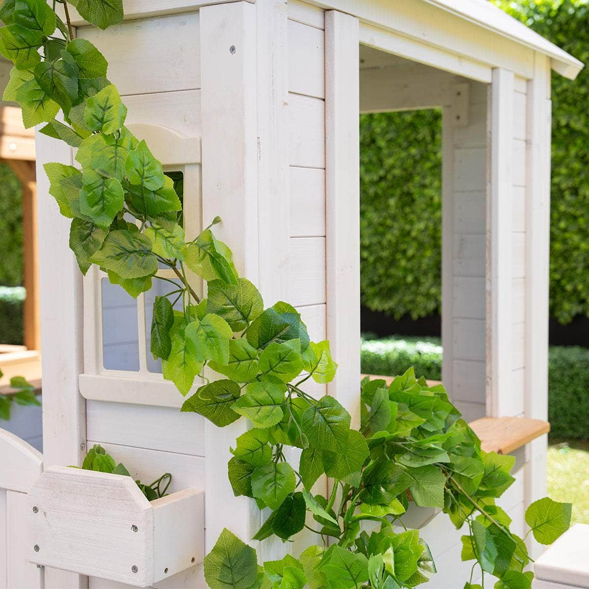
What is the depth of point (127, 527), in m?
2.523
